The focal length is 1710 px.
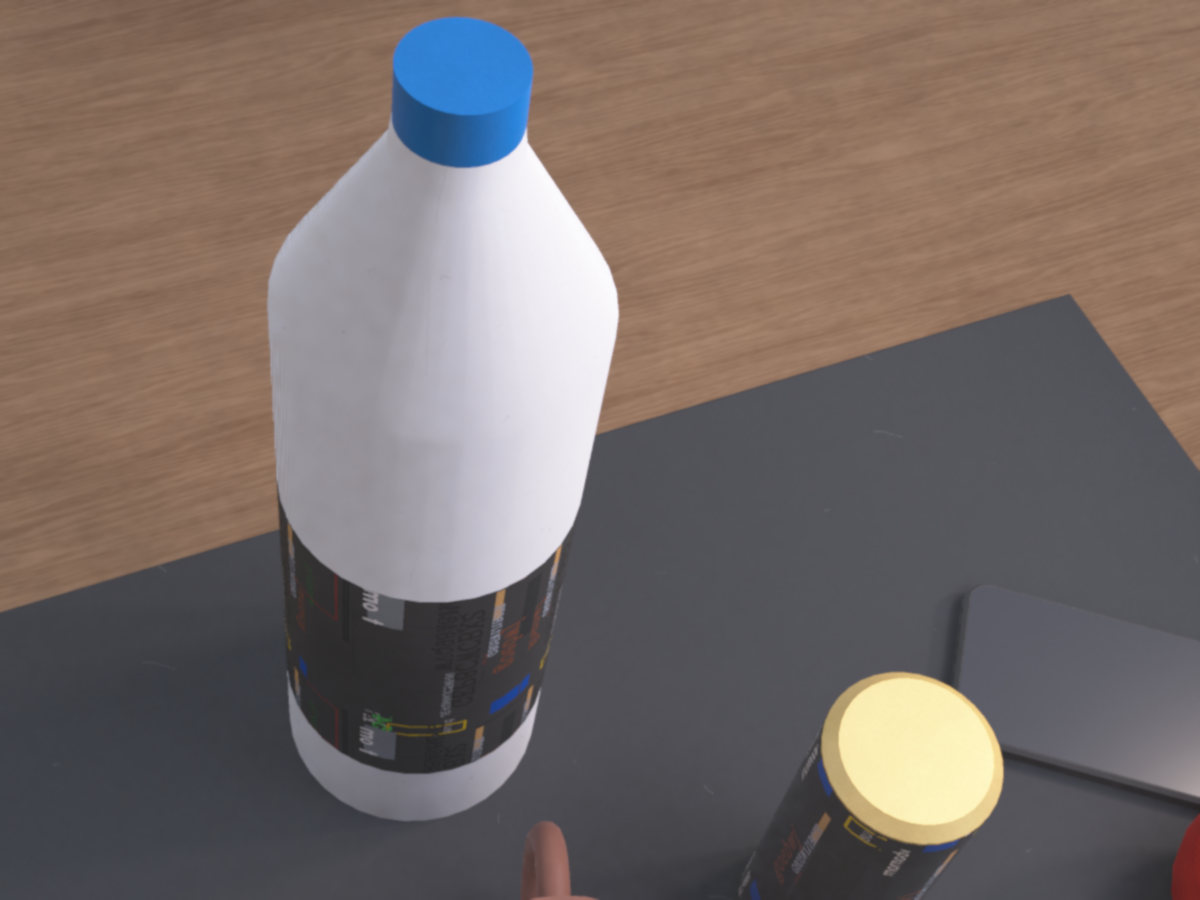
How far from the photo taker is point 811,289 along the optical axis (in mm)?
1966

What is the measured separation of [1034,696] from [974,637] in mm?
31

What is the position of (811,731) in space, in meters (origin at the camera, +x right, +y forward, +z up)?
(0.079, 0.635, -0.105)

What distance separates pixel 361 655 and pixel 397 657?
0.040ft

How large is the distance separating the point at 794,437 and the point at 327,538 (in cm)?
29.7

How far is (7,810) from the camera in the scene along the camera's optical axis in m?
0.58

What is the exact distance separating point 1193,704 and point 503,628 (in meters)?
0.30

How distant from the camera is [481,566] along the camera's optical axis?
0.46m

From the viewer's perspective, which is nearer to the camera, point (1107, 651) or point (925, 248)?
point (1107, 651)

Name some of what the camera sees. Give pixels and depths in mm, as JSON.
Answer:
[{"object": "bottle", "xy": [432, 433], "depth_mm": 405}]

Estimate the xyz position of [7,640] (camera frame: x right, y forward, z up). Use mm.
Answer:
(-213, 615, -69)

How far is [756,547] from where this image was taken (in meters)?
0.68

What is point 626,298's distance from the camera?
1.92m

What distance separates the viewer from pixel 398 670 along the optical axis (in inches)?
19.81

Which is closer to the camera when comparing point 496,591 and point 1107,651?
point 496,591

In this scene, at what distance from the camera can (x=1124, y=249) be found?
2.06 metres

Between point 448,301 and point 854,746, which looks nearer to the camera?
point 448,301

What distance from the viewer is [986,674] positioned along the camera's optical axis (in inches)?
25.53
